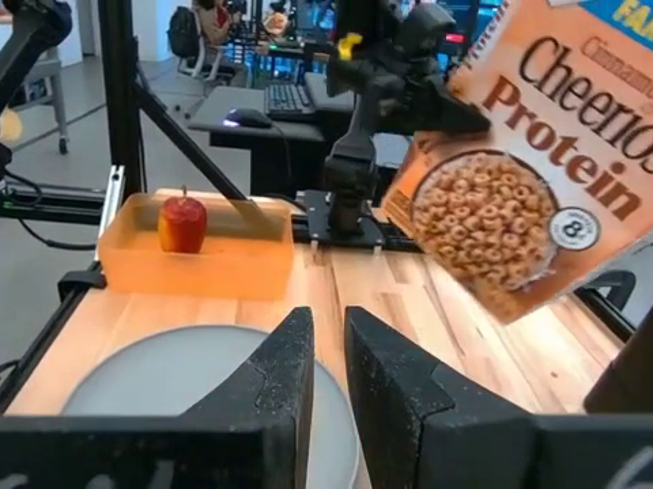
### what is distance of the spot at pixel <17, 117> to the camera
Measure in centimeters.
258.1 cm

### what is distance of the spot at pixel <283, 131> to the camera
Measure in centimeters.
114.7 cm

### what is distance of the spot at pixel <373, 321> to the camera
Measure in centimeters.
9.6 cm

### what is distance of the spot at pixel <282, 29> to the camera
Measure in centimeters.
392.2 cm

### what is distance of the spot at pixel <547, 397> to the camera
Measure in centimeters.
51.2 cm

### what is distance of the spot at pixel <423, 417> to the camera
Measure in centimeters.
6.0 cm

